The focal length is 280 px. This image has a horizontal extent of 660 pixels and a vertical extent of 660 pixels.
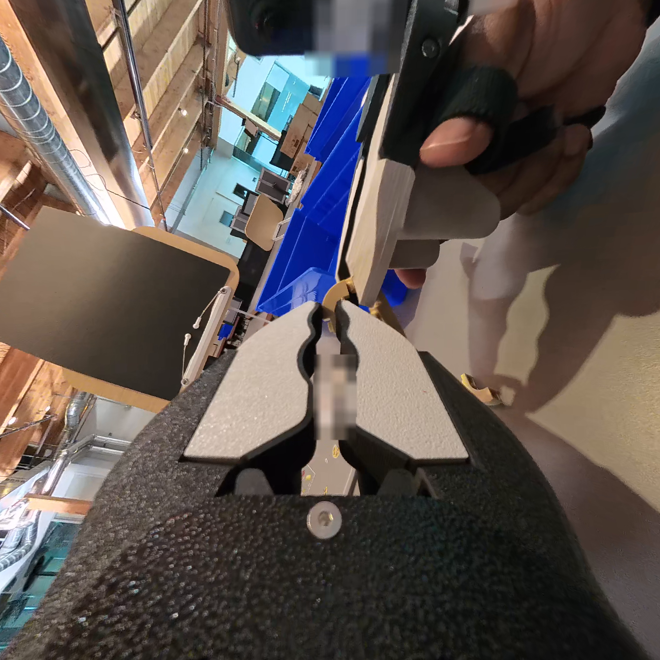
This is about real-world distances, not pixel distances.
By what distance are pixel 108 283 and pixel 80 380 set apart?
190mm

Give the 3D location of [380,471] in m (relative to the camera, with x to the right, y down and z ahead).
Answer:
(0.012, 0.035, 0.070)

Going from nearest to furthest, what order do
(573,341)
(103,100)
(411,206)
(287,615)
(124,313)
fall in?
(287,615) → (411,206) → (573,341) → (124,313) → (103,100)

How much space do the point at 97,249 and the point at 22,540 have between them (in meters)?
7.664

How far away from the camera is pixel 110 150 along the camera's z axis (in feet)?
9.963

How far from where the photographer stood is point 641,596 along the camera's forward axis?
0.096m

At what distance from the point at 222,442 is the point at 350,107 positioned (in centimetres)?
61.2

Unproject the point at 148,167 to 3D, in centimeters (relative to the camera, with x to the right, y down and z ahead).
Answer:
(-314.6, -282.6, 487.6)

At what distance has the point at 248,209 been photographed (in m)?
2.564

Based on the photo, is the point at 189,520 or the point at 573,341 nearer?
the point at 189,520

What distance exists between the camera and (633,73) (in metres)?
0.164

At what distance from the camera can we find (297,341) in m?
0.098

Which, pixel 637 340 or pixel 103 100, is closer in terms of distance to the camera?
pixel 637 340

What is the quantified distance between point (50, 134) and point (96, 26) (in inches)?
72.24

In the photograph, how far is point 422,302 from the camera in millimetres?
258

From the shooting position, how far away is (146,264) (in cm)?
56.2

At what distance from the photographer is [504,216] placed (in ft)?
0.525

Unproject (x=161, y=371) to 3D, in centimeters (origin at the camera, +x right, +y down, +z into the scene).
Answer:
(-32.5, 8.0, 54.5)

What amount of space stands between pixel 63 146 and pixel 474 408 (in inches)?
146.47

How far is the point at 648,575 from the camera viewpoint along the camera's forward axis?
0.316ft

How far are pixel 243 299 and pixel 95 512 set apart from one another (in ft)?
8.507

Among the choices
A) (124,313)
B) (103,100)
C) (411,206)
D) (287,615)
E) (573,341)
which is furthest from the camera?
(103,100)

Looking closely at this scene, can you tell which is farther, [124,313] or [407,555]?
[124,313]
